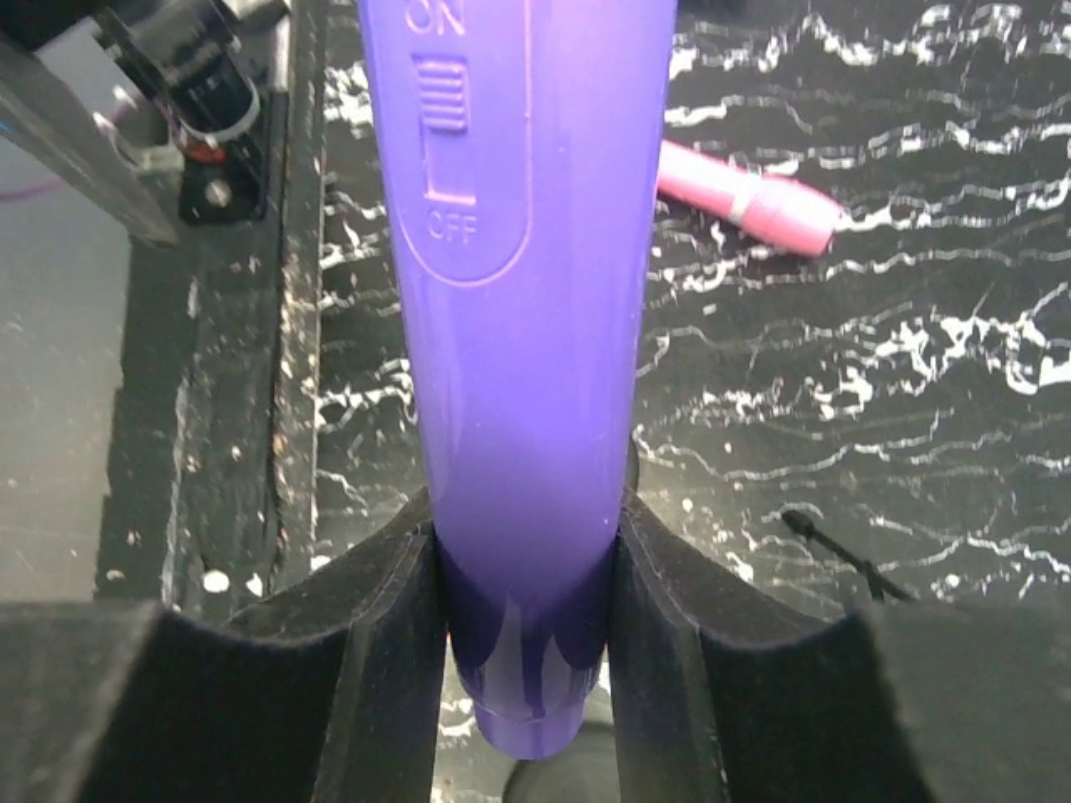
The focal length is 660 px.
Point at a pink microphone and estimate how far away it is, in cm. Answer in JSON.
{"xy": [778, 209], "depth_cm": 45.2}
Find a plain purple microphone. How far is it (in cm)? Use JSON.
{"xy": [519, 107], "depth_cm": 6.2}
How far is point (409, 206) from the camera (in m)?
0.07
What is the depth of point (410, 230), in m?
0.07
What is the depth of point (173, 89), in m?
0.46
